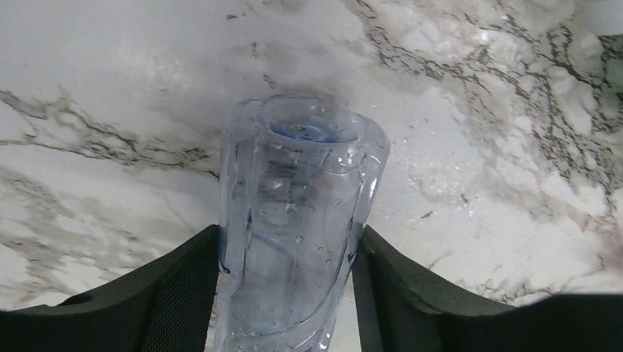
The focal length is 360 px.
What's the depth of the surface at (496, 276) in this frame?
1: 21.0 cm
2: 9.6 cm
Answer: 1
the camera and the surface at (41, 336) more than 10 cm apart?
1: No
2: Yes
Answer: 1
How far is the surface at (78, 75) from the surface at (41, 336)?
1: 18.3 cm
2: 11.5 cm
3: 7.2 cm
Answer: 2
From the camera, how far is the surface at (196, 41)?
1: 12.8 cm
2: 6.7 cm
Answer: 1
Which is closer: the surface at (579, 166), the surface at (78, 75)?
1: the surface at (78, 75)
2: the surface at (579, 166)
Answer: 1
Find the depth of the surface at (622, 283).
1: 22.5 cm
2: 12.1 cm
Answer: 1
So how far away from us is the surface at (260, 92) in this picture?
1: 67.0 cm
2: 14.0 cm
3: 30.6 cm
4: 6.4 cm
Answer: 2
